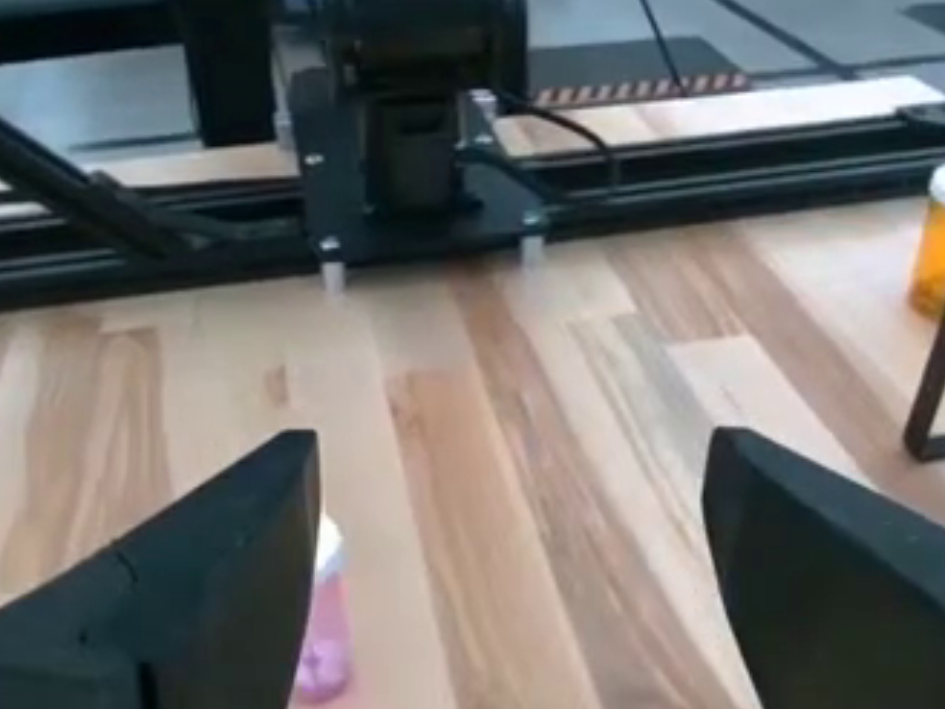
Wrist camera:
If the image gets a direction arrow showing which way the gripper must move to reach the pink white-capped medicine bottle at <324, 670>, does it point left or right?
A) right
B) left
B)
Which direction, left or right, would you tug the pink white-capped medicine bottle at <324, 670> to get it farther from the middle of the image?
A) left
B) right
A)
